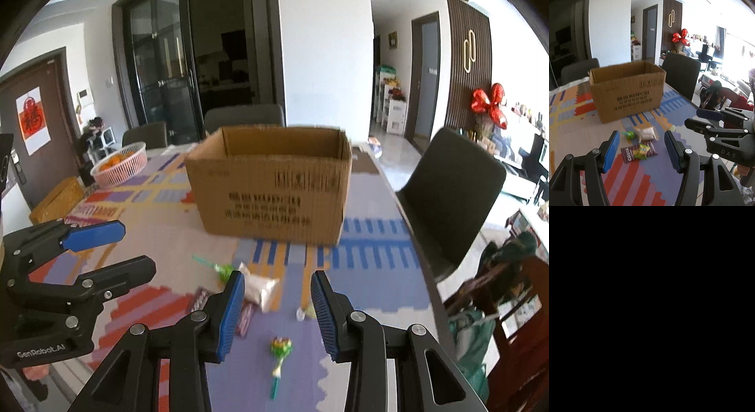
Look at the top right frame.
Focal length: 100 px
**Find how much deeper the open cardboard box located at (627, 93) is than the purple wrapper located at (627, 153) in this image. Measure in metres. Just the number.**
0.05

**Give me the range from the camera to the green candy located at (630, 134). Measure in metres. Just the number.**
0.26

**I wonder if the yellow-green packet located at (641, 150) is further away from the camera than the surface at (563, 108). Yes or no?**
No.

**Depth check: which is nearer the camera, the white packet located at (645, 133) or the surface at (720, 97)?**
white packet located at (645, 133)

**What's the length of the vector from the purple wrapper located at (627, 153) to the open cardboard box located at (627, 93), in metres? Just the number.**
0.17

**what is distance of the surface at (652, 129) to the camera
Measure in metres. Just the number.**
0.29

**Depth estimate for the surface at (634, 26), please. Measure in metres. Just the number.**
3.13

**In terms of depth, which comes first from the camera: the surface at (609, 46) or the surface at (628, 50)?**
surface at (609, 46)

